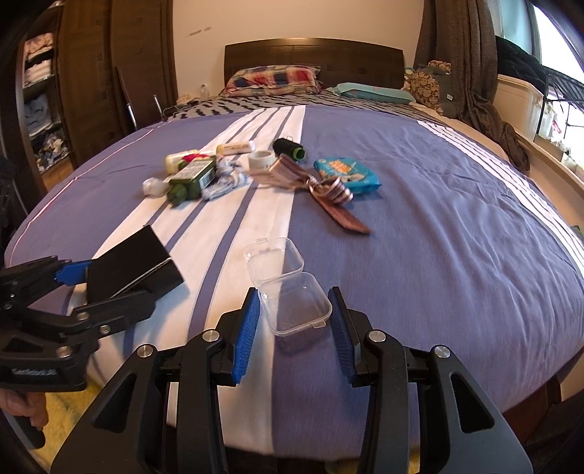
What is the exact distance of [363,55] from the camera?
4.079ft

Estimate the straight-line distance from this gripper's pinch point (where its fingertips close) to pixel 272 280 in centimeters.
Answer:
2.0

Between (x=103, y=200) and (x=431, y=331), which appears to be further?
(x=103, y=200)

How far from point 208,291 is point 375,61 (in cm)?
195.7

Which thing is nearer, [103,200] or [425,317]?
[425,317]

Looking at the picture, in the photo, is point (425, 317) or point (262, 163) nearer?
point (425, 317)

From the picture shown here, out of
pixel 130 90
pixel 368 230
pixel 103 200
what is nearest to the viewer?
pixel 368 230

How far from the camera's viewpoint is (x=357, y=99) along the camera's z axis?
1.122 metres

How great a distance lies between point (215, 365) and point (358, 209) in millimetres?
174

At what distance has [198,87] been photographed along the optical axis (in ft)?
5.091

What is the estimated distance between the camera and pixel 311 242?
16.7 centimetres

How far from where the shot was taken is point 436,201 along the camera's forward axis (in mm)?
209

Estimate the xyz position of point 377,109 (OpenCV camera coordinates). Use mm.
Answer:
(413, -630, 892)

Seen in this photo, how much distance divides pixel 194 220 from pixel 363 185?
0.546 ft

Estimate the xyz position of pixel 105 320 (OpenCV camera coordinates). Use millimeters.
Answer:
(-92, 40, 78)

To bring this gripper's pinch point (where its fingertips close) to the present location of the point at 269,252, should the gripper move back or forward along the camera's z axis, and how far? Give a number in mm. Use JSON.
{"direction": "forward", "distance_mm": 29}

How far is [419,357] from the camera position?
0.224 feet

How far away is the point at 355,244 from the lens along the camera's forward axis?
16.4 cm

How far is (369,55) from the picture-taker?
123.8 cm

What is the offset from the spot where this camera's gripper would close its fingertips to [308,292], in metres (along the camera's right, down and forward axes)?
(0.009, -0.005, 0.003)

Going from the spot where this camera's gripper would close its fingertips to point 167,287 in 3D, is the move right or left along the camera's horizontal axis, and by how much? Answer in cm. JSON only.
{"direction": "left", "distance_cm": 7.7}

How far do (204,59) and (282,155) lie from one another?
205.5cm

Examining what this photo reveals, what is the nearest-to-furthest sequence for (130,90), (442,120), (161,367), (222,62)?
1. (161,367)
2. (442,120)
3. (130,90)
4. (222,62)

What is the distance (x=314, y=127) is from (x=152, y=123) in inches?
61.05

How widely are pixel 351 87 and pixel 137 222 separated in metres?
1.455

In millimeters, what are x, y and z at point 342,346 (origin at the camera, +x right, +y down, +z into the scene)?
(22, 45, 86)

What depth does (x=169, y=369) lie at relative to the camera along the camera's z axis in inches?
2.48
